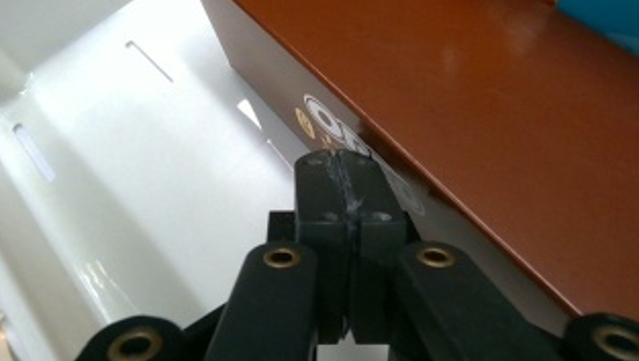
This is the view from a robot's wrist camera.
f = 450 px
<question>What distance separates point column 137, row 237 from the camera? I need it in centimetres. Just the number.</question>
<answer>14.3</answer>
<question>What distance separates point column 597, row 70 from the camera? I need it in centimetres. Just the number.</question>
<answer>8.5</answer>
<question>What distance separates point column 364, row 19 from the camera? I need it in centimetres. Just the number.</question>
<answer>9.8</answer>
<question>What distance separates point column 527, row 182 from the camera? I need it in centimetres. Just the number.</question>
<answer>7.7</answer>
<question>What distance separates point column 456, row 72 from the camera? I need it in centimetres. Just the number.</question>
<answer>8.9</answer>
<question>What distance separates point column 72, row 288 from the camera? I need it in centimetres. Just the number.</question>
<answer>13.7</answer>
